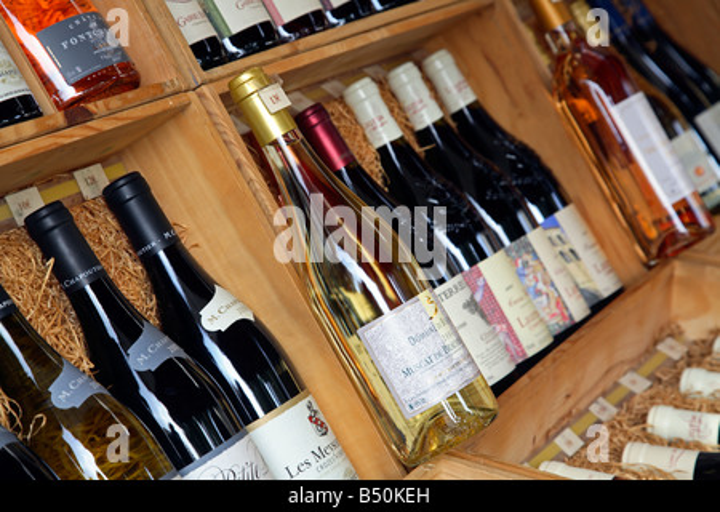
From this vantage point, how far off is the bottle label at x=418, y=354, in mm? 735 mm
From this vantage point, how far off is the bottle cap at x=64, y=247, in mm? 741 mm
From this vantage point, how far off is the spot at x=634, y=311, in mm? 982 mm
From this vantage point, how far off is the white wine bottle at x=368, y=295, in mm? 818 mm
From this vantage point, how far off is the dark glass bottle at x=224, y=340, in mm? 841 mm
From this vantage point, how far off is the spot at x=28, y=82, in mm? 741 mm
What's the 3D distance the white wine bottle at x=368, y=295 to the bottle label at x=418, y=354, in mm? 96 mm
